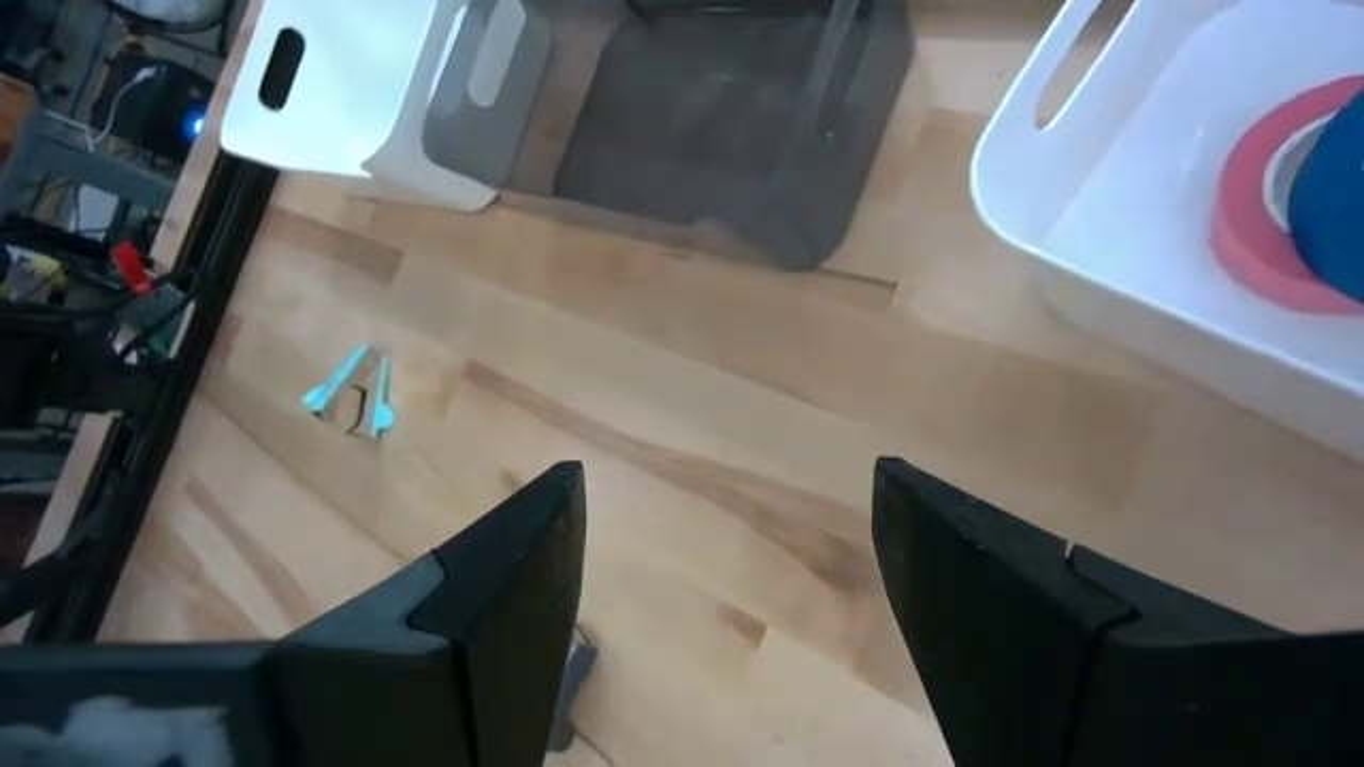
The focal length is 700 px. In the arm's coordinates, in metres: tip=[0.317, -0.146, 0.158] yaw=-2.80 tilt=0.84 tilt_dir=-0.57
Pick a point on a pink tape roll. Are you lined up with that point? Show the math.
Pink tape roll: at (1252, 246)
Going straight down, the gripper lands at: (979, 539)
Offset right in the picture ≈ 0.088 m
Offset up in the picture ≈ 0.079 m
Picture right, in the arm's axes = (cos(yaw), sin(yaw)) = (cos(-2.80), sin(-2.80)) = (-0.942, -0.335)
Picture up, in the arm's axes = (-sin(yaw), cos(yaw)) = (0.335, -0.942)
Move = offset right × picture right + offset up × picture up = 0.088 × (-0.942, -0.335) + 0.079 × (0.335, -0.942) = (-0.056, -0.104) m
New position = tip + move = (0.317, -0.146) + (-0.056, -0.104) = (0.261, -0.250) m
Length of the move = √((-0.056)² + (-0.104)²) = 0.118 m
Lined up (within 0.02 m)? 0.118 ≥ 0.02, so no
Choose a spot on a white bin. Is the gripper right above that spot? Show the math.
White bin: at (1092, 184)
Going straight down, the gripper lands at: (979, 539)
Offset right in the picture ≈ 0.052 m
Offset up in the picture ≈ 0.120 m
Picture right, in the arm's axes = (cos(yaw), sin(yaw)) = (cos(-2.80), sin(-2.80)) = (-0.942, -0.335)
Picture up, in the arm's axes = (-sin(yaw), cos(yaw)) = (0.335, -0.942)
Move = offset right × picture right + offset up × picture up = 0.052 × (-0.942, -0.335) + 0.120 × (0.335, -0.942) = (-0.009, -0.130) m
New position = tip + move = (0.317, -0.146) + (-0.009, -0.130) = (0.308, -0.276) m
Length of the move = √((-0.009)² + (-0.130)²) = 0.130 m
Lined up (within 0.02 m)? 0.130 ≥ 0.02, so no
